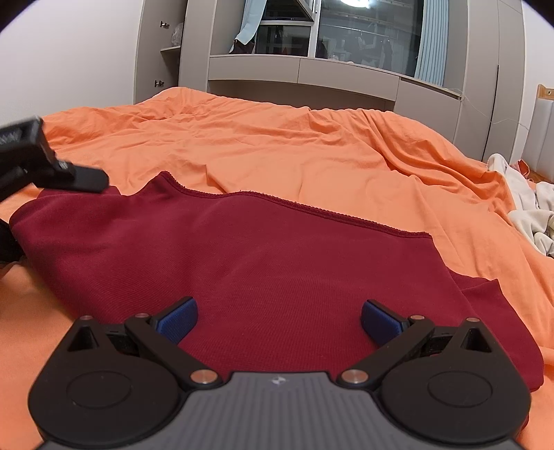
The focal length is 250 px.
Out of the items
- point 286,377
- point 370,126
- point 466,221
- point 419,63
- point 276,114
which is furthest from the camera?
point 419,63

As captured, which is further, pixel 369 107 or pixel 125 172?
pixel 369 107

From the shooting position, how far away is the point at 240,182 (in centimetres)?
41.5

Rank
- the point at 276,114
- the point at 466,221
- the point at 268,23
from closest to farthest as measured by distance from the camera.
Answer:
the point at 466,221, the point at 276,114, the point at 268,23

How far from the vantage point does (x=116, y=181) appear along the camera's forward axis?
409 mm

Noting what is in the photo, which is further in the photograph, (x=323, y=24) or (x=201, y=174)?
(x=323, y=24)

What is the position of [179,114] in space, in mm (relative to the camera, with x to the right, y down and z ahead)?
(-469, -586, 1028)

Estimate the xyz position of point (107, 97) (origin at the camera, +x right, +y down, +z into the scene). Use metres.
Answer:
(-1.237, -1.028, 1.316)

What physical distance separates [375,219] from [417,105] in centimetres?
150.5

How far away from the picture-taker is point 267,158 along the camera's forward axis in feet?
1.81

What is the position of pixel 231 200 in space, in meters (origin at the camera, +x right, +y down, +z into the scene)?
(-0.058, -0.048, 0.304)

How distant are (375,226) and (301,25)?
2.43m

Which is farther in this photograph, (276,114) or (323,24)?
(323,24)

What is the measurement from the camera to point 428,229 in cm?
34.7

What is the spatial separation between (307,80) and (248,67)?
1.421ft

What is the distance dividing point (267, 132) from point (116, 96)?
149.2 centimetres

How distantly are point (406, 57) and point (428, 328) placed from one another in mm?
2731

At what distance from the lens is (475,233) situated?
0.996ft

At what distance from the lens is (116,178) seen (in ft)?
1.36

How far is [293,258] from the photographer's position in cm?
22.7

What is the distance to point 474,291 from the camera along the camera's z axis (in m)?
0.20

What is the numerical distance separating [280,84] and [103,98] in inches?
51.25

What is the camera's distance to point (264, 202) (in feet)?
1.01
